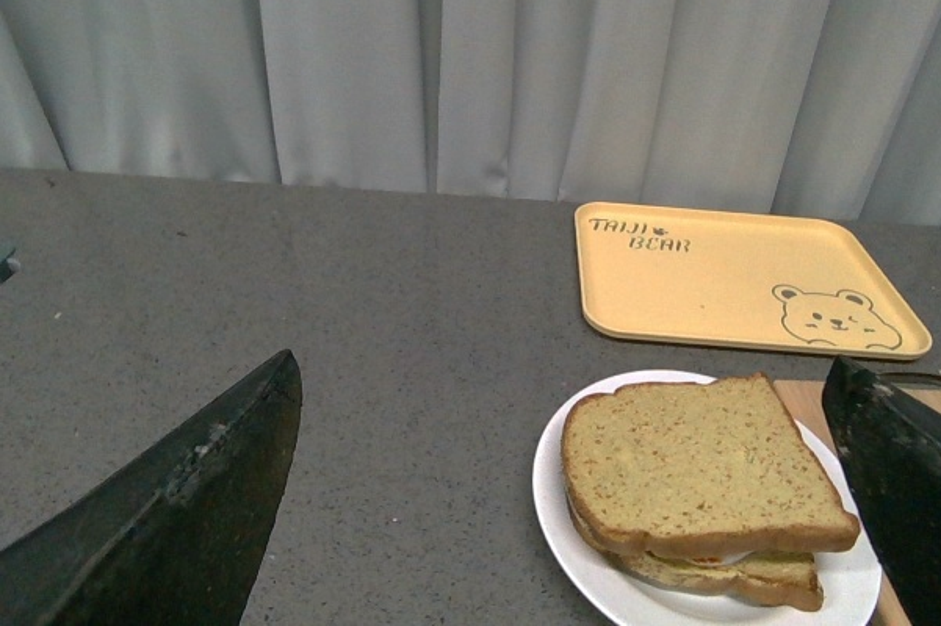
sideways alignment to the plate near x=645, y=598: 68 millimeters right
Camera frame vertical offset sign from the gripper's centerline for the plate near x=645, y=598: Down
gripper advance to level with the plate near x=645, y=598: 118 millimeters
